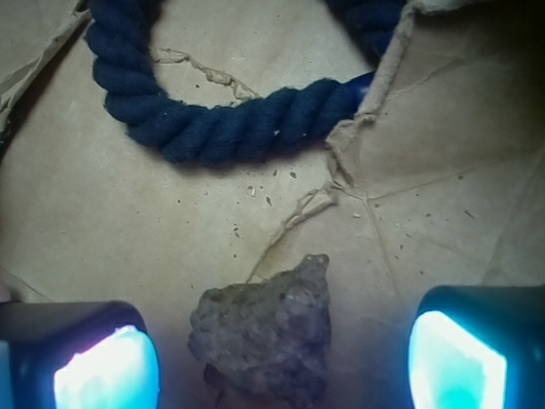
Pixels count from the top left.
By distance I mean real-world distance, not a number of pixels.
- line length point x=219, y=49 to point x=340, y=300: 3.4 in.
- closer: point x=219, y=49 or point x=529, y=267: Point x=529, y=267.
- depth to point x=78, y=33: 4.4 in.
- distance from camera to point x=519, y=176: 3.5 in.
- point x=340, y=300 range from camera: 3.8 in.
